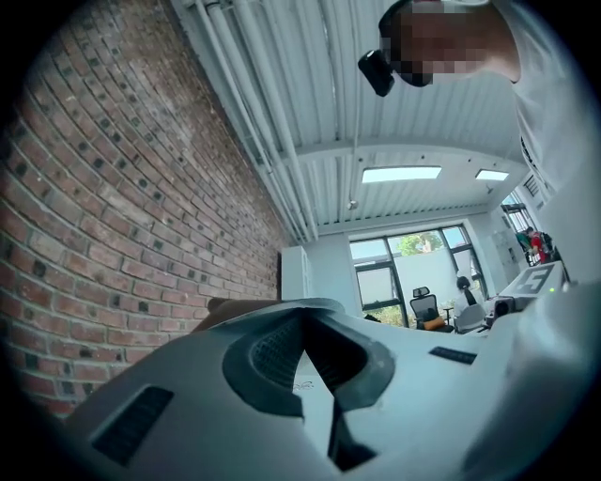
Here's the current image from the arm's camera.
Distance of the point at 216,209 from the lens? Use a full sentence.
The camera depth at the point at 216,209 is 2.6 feet.
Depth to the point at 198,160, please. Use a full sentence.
The point at 198,160 has a depth from the camera of 2.1 feet.
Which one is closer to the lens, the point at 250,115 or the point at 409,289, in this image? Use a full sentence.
Measured from the camera, the closer of the point at 250,115 and the point at 409,289 is the point at 250,115.
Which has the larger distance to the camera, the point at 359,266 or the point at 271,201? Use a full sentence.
Between the point at 359,266 and the point at 271,201, the one lying at greater depth is the point at 359,266.
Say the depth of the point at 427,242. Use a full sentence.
The point at 427,242 is at a depth of 9.7 feet.
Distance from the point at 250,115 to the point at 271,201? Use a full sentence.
The distance separating the point at 271,201 and the point at 250,115 is roughly 3.6 feet.
